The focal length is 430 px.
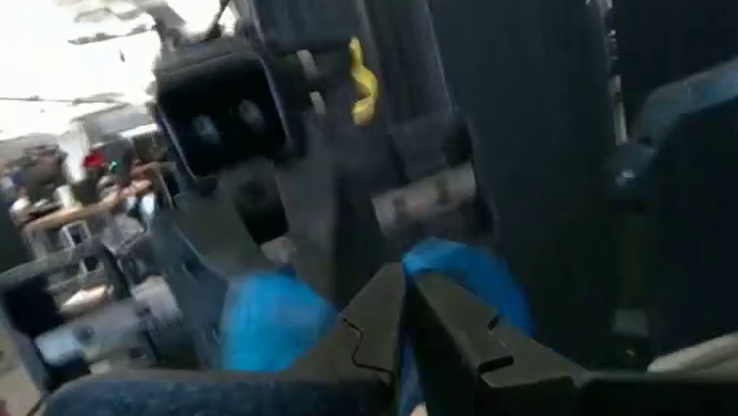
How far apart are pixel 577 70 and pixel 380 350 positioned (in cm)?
65.1

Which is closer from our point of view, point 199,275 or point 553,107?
point 199,275

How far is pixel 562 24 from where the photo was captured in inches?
23.38

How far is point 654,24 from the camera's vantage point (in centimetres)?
57.4

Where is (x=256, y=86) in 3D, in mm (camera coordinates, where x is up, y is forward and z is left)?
(50, 175, 46)

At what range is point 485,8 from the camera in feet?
1.972

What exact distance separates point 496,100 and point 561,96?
9.1 cm

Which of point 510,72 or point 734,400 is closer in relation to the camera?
point 734,400

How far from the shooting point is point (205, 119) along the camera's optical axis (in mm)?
171

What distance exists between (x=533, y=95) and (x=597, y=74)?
89 mm

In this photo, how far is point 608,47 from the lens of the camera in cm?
59.4

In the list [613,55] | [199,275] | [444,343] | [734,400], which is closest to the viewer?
[734,400]

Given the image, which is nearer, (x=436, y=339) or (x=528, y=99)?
(x=436, y=339)

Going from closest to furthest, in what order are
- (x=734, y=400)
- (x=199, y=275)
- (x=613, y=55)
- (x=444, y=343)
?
1. (x=734, y=400)
2. (x=444, y=343)
3. (x=199, y=275)
4. (x=613, y=55)

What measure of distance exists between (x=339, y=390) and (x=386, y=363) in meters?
0.027

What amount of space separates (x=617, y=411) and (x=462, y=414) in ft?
0.103

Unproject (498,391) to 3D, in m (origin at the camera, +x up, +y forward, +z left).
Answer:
(-0.021, 0.050, -0.015)

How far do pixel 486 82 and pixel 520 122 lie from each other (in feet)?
0.249

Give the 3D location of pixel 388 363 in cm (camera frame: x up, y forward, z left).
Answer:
(-2.2, 6.1, -0.3)

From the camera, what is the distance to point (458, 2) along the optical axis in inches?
23.75

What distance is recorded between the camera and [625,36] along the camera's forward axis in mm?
585

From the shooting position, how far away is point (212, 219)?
0.543 ft

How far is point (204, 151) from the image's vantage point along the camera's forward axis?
0.173 metres
